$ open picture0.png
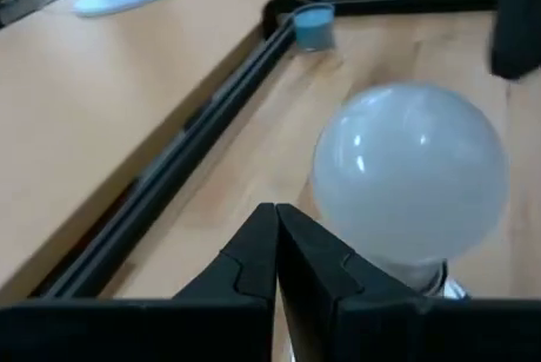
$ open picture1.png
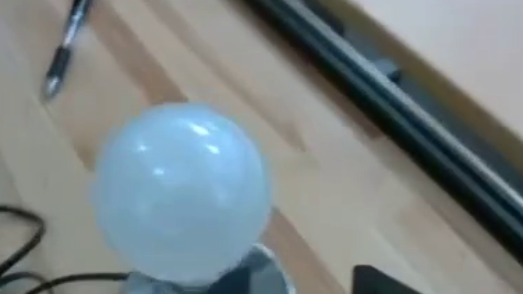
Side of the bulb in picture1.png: left.
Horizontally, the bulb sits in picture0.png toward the right.
